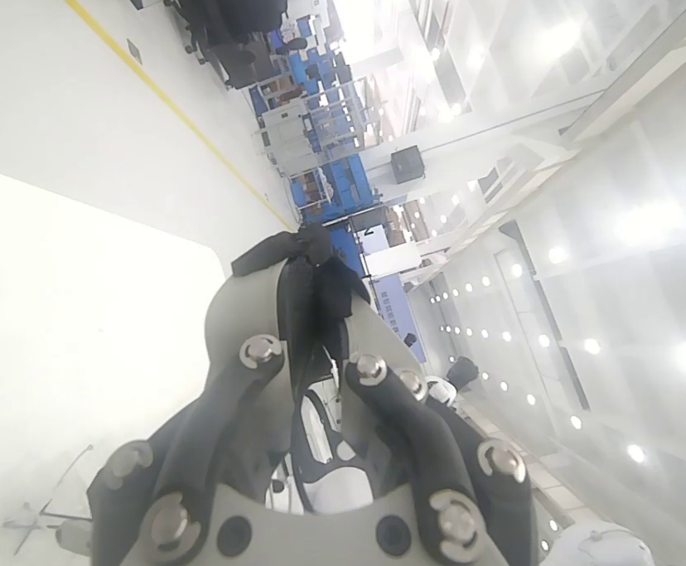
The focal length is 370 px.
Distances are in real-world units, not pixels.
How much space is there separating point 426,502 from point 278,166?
219.66 inches

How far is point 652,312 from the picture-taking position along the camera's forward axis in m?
4.682

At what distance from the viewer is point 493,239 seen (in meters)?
6.889

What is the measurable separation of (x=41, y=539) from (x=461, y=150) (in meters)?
5.922

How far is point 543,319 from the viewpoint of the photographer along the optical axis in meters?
6.329

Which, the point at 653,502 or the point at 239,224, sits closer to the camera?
the point at 239,224

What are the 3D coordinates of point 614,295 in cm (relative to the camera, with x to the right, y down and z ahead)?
(355.8, 14.5, 509.4)

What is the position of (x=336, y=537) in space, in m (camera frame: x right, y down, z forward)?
(-0.001, 0.041, 0.062)

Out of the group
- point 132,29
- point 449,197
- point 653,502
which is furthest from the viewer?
point 449,197

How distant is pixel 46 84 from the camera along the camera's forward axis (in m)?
1.384

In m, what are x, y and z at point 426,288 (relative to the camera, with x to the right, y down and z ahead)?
(1.599, 0.090, 7.300)

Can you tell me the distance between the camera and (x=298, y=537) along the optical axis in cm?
6.1

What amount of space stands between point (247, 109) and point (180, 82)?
2.168m

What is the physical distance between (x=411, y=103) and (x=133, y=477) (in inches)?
268.61

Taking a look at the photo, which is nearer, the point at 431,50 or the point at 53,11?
the point at 53,11

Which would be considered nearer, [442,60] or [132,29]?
[132,29]

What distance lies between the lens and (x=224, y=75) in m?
3.991

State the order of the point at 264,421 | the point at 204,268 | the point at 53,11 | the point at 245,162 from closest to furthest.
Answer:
the point at 264,421
the point at 204,268
the point at 53,11
the point at 245,162

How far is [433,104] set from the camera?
6021mm

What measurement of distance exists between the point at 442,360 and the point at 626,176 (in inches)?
161.07

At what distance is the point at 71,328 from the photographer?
1.376 feet

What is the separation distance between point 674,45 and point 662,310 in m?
2.788

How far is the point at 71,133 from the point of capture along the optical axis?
1.446 meters
